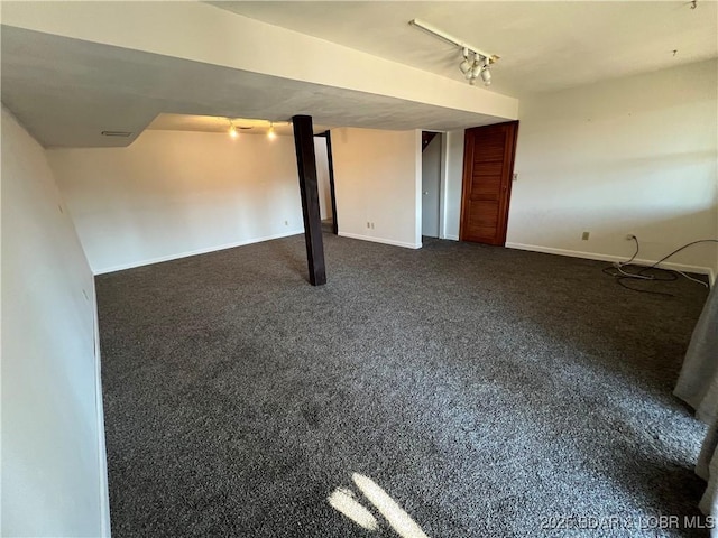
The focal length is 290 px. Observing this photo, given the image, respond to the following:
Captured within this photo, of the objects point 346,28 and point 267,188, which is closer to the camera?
point 346,28

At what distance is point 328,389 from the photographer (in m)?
2.02

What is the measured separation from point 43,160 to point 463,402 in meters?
5.24

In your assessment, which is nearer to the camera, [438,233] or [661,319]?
[661,319]

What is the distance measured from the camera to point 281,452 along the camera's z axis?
62.0 inches

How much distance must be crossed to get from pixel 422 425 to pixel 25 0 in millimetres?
2669

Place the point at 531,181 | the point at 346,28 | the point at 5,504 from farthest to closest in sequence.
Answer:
the point at 531,181, the point at 346,28, the point at 5,504

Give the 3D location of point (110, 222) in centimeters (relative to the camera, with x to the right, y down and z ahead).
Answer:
(-409, -77, 484)

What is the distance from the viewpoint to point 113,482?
147 cm

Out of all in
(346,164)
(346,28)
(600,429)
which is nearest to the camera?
(600,429)

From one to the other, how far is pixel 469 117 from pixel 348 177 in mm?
2692

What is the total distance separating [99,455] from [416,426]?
1692mm

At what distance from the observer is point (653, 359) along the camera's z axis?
6.99 ft

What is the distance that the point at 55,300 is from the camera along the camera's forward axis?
1725 mm

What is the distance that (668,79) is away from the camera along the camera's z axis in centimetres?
336

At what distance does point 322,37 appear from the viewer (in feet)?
6.79

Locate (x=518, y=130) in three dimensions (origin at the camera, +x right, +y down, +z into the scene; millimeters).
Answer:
(2493, -2160, 4582)

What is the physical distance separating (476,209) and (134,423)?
5447 mm

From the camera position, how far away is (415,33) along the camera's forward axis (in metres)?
2.07

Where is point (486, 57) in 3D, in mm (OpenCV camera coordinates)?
(1078, -1791, 2488)

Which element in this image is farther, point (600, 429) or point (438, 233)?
point (438, 233)

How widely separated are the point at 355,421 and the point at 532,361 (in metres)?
1.40

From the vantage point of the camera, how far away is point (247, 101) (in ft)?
8.17
